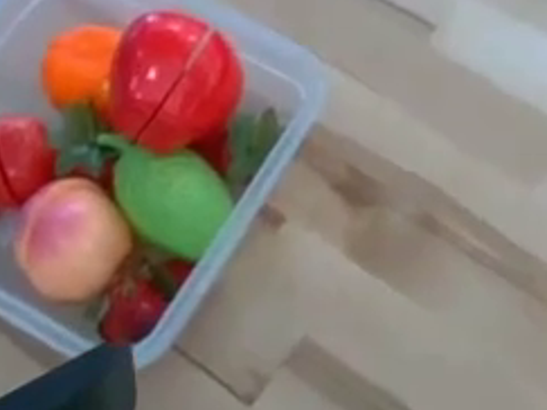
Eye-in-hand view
Q: If the red toy apple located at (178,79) slid sideways at a constant speed, which way, right or left, would get it out of the photo later? Answer in JSON.
A: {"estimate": "right"}
Q: From the viewpoint of someone facing the lens, which side is the produce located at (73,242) on when compared to the red toy apple, right or left? Answer in JSON.
A: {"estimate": "right"}
